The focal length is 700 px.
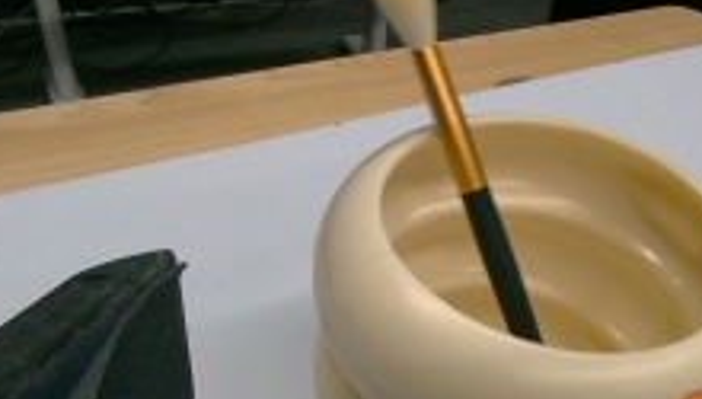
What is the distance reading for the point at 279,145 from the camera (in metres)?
0.341

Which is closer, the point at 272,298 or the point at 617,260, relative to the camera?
the point at 617,260

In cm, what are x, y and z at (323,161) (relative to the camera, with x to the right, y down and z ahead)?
(-1.1, -1.8, 33.3)

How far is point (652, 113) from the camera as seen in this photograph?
1.267ft

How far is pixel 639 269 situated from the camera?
0.180 meters

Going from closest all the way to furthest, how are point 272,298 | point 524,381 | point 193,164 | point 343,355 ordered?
point 524,381 < point 343,355 < point 272,298 < point 193,164

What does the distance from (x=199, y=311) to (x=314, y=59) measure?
1.715 m

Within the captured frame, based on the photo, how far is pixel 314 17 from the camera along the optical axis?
2128mm

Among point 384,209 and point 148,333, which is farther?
point 384,209

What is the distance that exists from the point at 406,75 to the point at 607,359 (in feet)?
1.131

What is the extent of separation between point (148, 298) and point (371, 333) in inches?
2.22

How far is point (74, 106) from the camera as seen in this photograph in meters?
0.391

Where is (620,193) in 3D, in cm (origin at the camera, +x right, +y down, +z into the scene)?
(7.0, -0.2, 17.4)

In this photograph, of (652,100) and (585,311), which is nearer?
(585,311)

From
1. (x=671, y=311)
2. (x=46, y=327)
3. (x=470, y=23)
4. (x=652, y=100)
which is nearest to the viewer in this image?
(x=46, y=327)

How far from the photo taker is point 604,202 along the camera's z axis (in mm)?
177

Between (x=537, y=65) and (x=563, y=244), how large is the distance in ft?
0.989

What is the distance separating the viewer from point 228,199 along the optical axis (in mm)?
307

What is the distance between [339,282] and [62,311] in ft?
0.223

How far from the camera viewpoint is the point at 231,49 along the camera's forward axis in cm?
192.9

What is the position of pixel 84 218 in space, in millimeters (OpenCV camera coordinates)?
(-104, 8, 292)

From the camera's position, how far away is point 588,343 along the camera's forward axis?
0.198 meters

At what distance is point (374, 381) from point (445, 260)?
6.5cm
